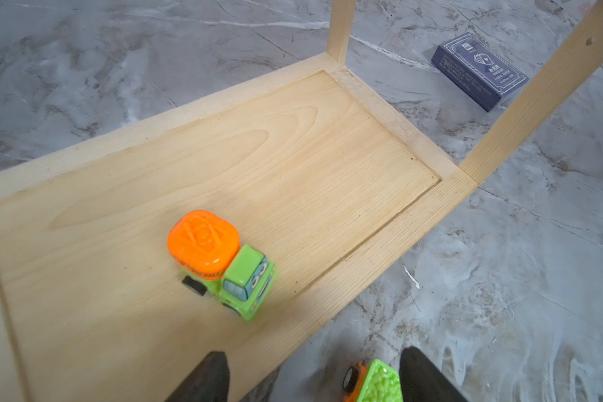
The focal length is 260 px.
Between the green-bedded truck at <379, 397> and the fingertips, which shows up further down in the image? the green-bedded truck at <379, 397>
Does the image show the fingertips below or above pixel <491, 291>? below
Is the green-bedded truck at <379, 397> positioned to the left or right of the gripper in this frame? right
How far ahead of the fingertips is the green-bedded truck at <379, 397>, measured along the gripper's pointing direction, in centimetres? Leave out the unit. 1.6
